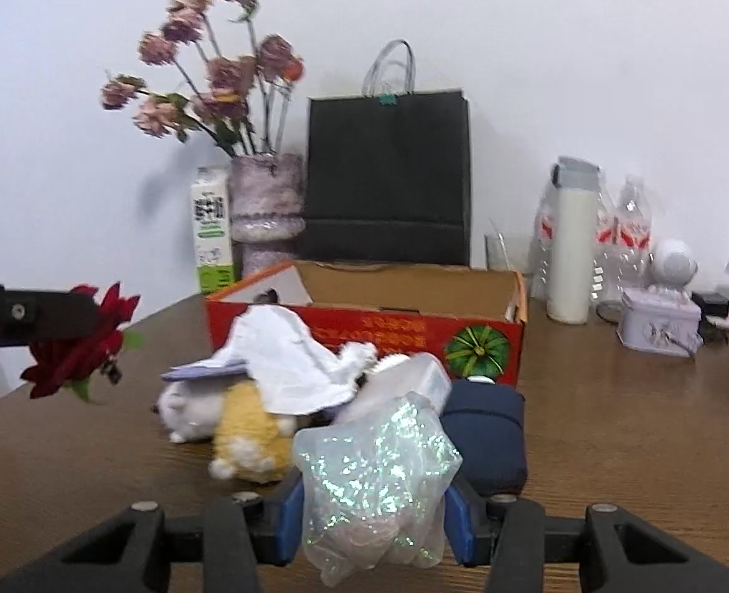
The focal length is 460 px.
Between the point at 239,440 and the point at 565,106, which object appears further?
the point at 565,106

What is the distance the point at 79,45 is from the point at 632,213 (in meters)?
1.279

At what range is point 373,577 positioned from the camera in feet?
0.679

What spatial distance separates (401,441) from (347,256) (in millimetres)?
604

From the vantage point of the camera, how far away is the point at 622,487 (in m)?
0.262

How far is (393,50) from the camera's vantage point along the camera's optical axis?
71.2 centimetres

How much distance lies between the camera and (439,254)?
2.192 ft

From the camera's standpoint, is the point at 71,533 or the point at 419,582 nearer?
the point at 419,582

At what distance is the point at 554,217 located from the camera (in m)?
0.594

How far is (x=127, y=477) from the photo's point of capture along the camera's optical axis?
0.289m

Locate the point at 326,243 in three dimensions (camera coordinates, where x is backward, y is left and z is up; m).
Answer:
(-0.722, 0.059, 0.083)

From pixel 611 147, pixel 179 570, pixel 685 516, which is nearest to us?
pixel 179 570

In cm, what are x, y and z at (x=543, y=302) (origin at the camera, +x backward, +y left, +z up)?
(-69.7, -28.3, -0.4)

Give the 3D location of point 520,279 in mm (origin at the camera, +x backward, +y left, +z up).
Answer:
(-548, -190, 24)

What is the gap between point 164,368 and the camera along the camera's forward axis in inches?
19.07

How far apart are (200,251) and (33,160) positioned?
753mm

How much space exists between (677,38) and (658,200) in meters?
0.295

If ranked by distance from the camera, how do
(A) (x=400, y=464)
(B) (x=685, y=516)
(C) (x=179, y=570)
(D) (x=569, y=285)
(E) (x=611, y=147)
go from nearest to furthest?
(A) (x=400, y=464) < (C) (x=179, y=570) < (B) (x=685, y=516) < (D) (x=569, y=285) < (E) (x=611, y=147)

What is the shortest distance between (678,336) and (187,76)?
0.932 meters

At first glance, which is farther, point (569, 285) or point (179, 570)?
point (569, 285)

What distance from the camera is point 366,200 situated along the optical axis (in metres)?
0.688

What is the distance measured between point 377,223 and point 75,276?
876mm

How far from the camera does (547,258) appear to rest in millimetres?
667
